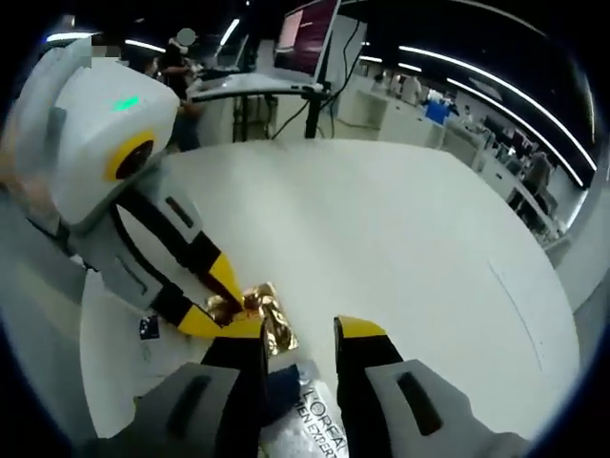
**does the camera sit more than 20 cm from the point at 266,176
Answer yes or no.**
yes

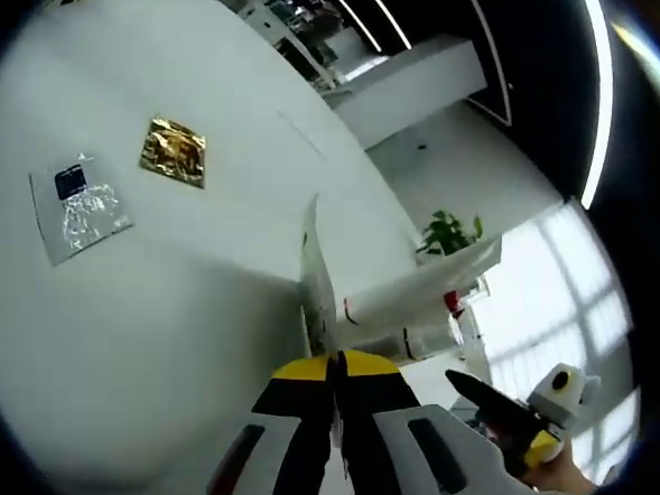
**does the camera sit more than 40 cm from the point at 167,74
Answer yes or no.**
no

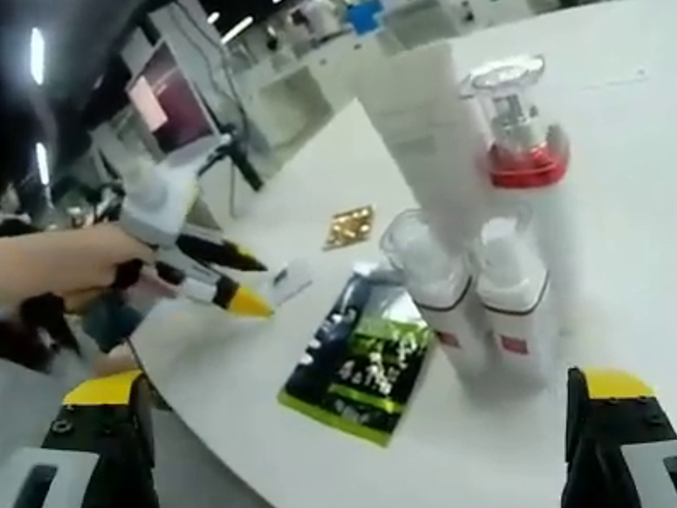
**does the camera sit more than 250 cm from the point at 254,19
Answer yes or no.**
yes

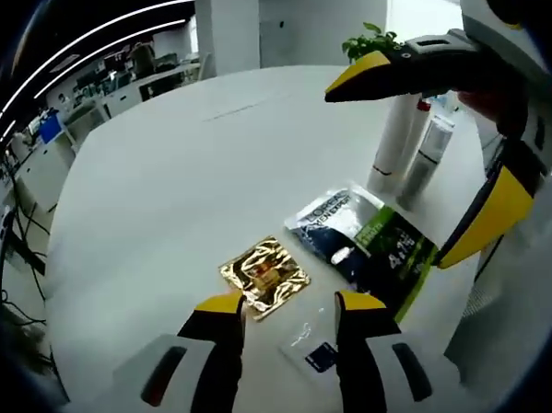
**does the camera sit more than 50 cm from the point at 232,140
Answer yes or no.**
no

